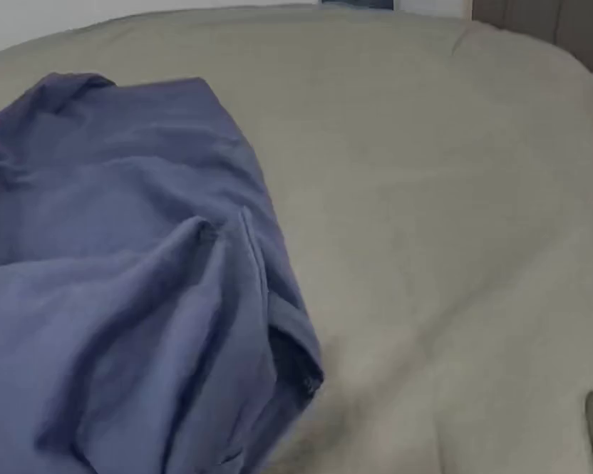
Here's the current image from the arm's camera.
3D dist pixel 289,65 to pixel 490,118:
0.203 meters
pixel 107,260 camera range:
0.158 meters
more remote of pixel 289,65 and pixel 469,408:
pixel 289,65
